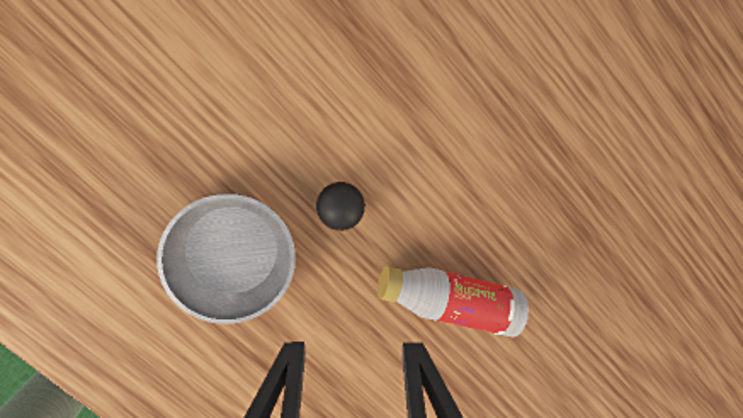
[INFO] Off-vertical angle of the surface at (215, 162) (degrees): 90
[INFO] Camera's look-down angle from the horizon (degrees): 74
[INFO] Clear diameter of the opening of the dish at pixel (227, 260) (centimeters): 10.4
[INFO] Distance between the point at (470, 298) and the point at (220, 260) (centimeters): 22.5
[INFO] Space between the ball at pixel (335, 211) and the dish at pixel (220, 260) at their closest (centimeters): 2.8
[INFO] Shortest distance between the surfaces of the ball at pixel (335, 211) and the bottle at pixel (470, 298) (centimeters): 5.0
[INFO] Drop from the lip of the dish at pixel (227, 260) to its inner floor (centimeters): 2.8
